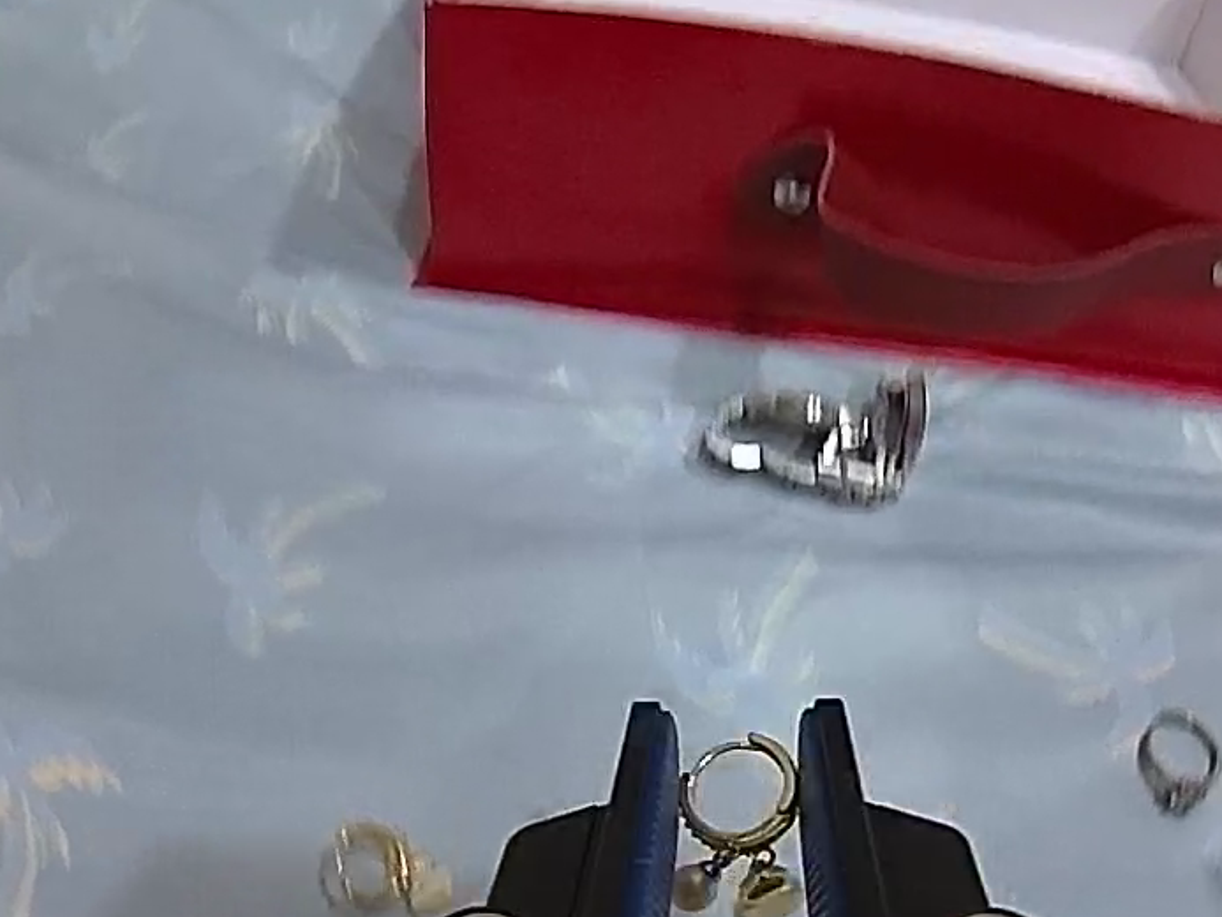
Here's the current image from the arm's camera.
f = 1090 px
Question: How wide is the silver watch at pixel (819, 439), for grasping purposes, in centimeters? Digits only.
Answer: 2.6

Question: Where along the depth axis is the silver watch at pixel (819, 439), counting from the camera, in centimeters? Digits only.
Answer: 26.3

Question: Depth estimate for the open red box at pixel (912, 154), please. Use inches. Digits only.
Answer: 10.4

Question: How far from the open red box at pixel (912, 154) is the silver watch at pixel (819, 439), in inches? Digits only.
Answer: 3.0

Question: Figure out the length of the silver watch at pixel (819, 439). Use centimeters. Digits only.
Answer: 5.5

